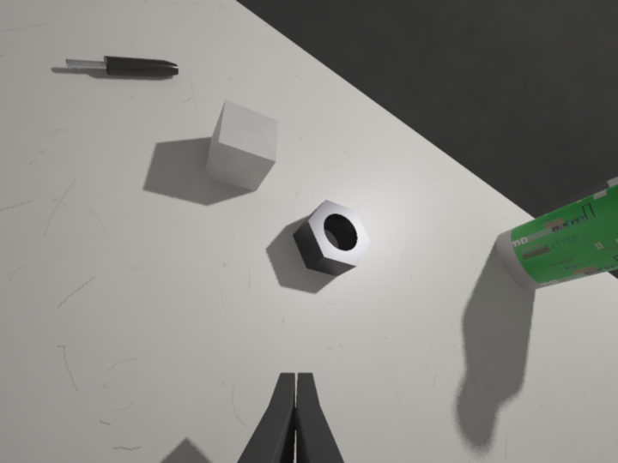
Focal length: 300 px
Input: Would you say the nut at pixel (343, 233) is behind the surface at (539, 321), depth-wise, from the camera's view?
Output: No
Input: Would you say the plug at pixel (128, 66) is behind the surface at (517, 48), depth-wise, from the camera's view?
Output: No
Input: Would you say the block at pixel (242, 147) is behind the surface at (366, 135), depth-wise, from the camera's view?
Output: No
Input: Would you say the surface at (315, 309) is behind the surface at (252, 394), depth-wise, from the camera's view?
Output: Yes
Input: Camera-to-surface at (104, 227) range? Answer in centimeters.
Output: ~13.7 cm
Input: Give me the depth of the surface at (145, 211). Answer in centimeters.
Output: ~14.9 cm
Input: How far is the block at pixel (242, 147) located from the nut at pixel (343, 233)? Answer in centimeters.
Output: ~8.2 cm
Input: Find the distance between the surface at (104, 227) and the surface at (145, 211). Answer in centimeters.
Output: ~1.9 cm
